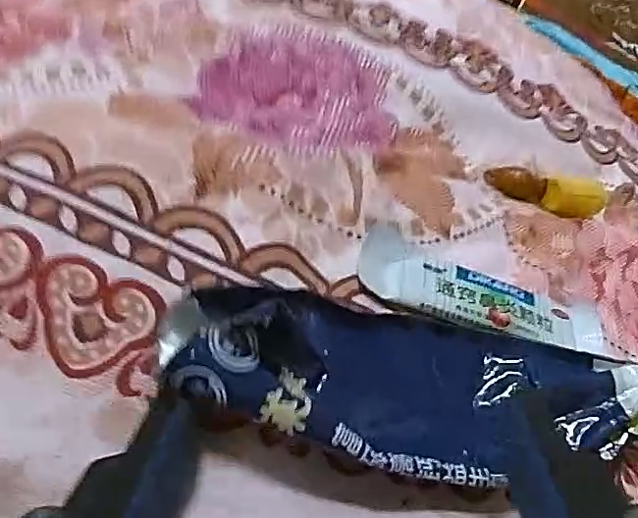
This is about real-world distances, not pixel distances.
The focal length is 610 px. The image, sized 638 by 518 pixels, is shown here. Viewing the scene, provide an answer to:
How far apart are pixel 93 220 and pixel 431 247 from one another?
0.102 meters

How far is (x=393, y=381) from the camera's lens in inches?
5.24

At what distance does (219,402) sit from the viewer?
0.115m

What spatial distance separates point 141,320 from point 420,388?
65 millimetres

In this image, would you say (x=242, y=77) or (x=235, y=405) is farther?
(x=242, y=77)

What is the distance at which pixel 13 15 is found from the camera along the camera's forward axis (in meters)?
0.195

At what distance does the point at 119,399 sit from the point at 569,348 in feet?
0.394

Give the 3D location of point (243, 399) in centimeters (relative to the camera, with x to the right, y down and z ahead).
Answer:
(-1.5, 2.8, 11.6)

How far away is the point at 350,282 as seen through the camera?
0.531 ft

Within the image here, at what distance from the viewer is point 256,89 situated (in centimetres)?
21.2

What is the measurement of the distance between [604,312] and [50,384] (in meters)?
0.182

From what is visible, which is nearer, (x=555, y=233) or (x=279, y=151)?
(x=279, y=151)

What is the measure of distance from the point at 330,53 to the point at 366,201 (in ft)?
0.255

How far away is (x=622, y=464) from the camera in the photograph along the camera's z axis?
0.146 meters

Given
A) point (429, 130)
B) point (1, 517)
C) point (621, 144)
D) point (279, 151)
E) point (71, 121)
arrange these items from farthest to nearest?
point (621, 144), point (429, 130), point (279, 151), point (71, 121), point (1, 517)

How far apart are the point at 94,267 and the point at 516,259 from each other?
138 millimetres

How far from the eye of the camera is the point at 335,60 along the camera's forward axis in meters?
0.226

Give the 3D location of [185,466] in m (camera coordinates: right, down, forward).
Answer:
(-0.025, 0.038, 0.104)

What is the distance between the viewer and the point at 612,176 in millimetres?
261

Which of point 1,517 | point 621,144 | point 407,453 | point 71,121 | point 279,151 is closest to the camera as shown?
point 1,517

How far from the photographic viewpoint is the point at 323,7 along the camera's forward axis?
24.3 cm

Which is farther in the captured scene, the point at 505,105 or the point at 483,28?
the point at 483,28

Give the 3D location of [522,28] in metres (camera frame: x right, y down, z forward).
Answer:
(0.113, -0.129, 0.308)
